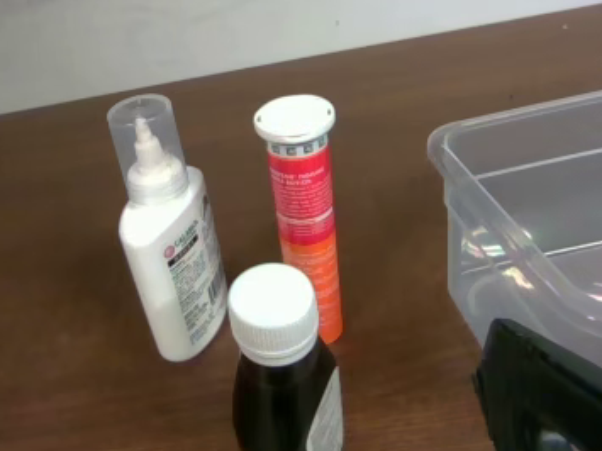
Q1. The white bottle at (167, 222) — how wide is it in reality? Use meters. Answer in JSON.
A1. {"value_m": 0.047}

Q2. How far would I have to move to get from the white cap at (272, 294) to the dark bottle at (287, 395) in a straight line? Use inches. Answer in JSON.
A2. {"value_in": 1.4}

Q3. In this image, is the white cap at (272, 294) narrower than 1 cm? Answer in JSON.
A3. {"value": false}

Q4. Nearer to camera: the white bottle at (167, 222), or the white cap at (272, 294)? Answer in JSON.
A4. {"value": "white cap"}

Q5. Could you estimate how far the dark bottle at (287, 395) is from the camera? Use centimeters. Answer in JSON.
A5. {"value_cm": 18.4}

